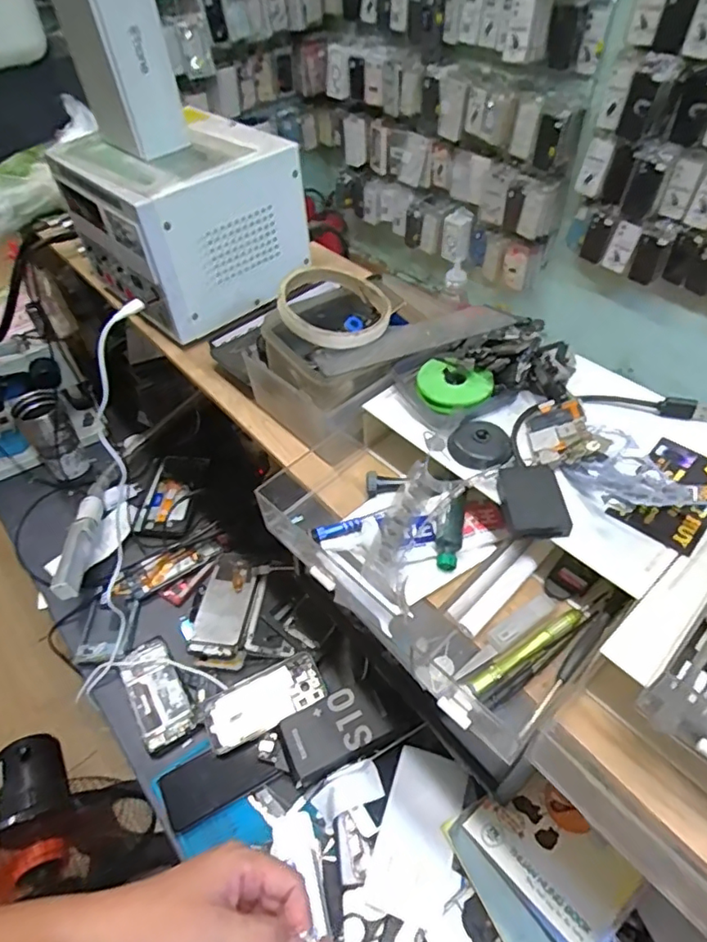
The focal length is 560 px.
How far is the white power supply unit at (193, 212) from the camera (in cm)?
58.8
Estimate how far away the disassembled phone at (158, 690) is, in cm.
77.7
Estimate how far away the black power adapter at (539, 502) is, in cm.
35.3
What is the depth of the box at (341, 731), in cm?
70.5
